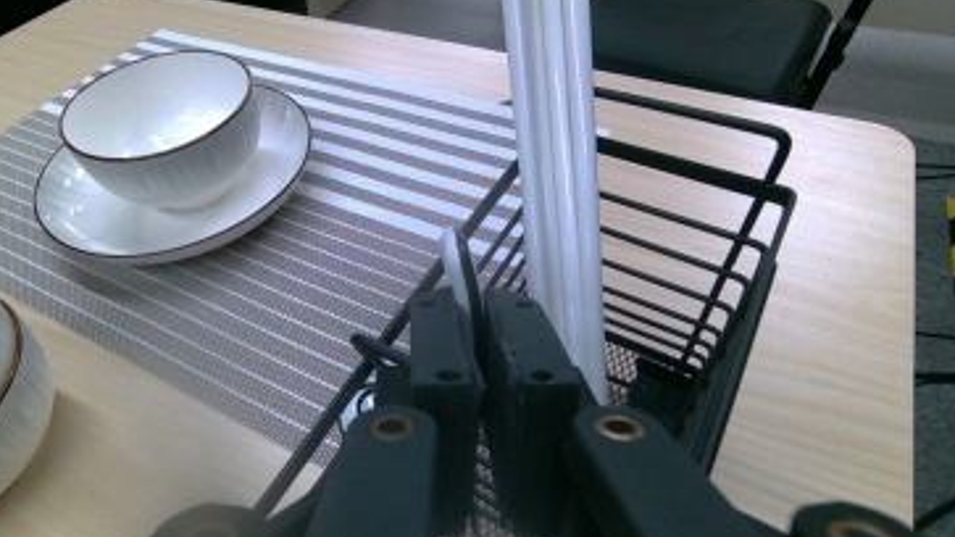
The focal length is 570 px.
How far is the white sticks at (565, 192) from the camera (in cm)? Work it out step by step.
Real size ≈ 2.3 cm
Edge pixels: (523, 194), (597, 191)
Size in pixels = √((597 − 523)² + (194 − 191)²) = 74 px
Distance from the camera = focal length × real size ÷ size in pixels = 570 × 2.3 ÷ 74 = 17.7 cm
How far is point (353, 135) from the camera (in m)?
0.429
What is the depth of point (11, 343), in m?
0.238
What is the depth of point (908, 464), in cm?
24.5
